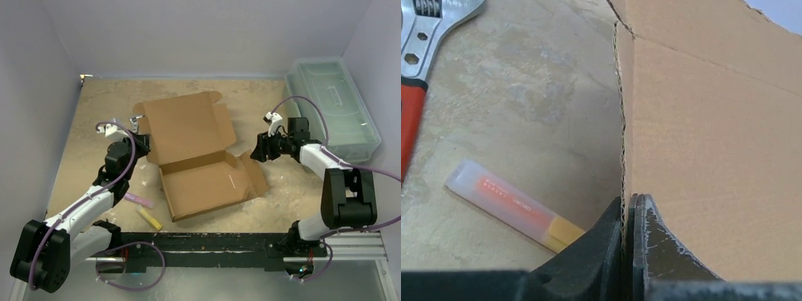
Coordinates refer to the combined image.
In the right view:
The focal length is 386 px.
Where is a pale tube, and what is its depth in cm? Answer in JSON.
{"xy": [507, 204], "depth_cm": 25.7}
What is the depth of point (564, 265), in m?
0.08
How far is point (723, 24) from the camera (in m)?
0.23
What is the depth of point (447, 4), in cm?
28.6
